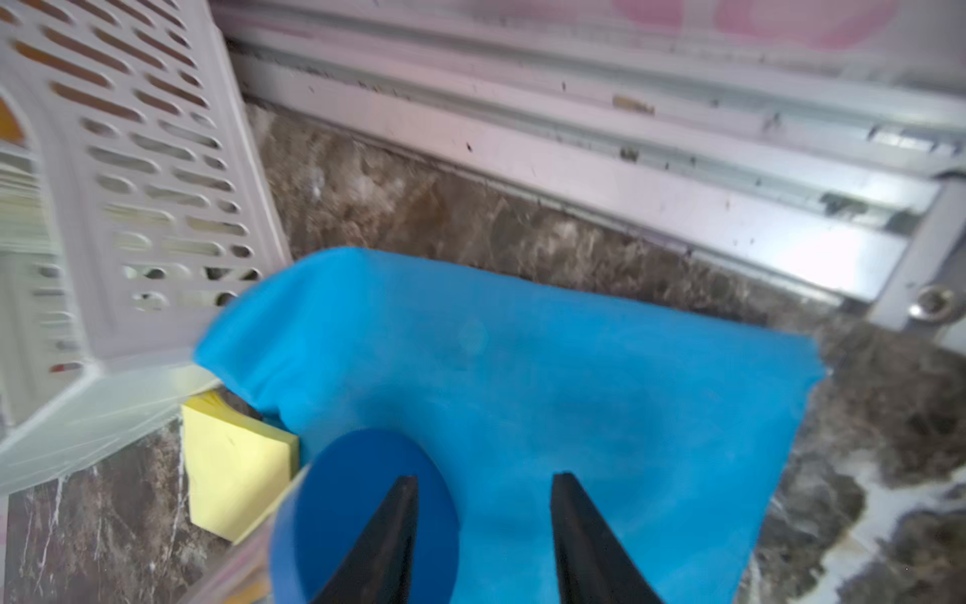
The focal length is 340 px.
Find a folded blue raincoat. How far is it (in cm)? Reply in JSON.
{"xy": [575, 376], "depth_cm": 12.4}
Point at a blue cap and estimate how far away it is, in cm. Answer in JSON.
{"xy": [366, 497], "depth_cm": 12.0}
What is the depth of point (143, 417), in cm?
20.4
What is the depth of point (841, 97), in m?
0.113
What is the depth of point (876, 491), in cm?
10.5
